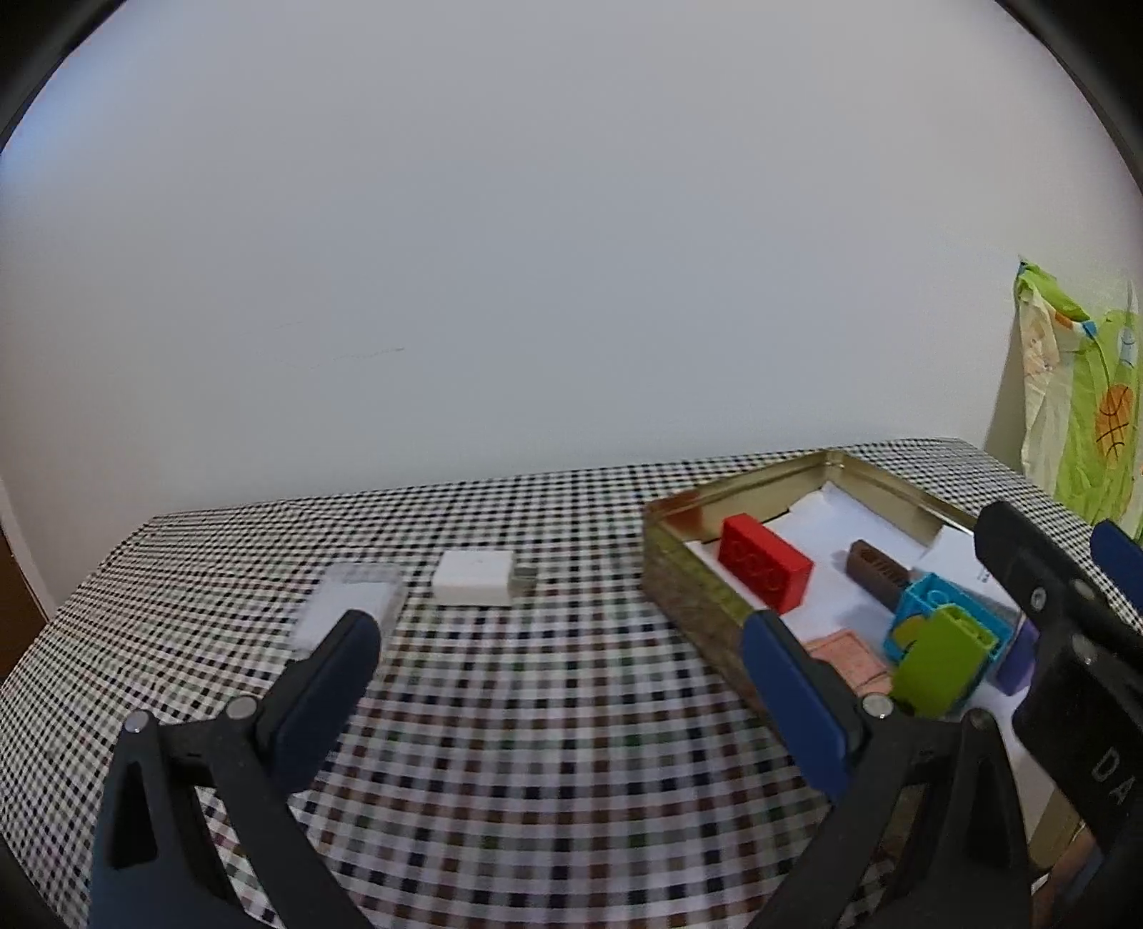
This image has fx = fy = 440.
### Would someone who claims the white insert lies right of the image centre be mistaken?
Yes

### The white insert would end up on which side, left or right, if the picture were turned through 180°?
Right

